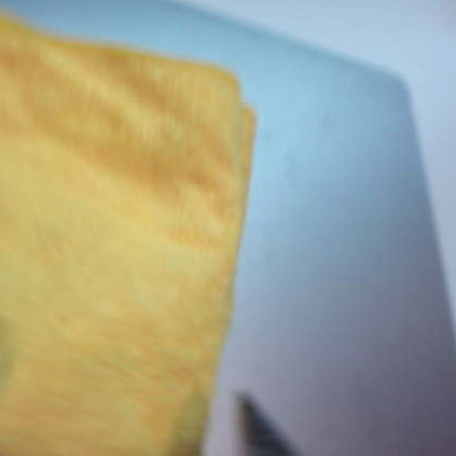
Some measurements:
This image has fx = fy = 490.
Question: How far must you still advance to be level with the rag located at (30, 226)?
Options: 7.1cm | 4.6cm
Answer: 4.6cm

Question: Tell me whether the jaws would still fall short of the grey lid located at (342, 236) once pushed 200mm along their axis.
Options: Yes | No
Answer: No

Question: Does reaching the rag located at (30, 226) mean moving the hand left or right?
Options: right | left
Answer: left

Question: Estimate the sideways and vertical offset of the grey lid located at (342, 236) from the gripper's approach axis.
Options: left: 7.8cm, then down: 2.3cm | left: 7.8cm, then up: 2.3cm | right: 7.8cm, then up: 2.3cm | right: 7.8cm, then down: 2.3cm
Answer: right: 7.8cm, then down: 2.3cm

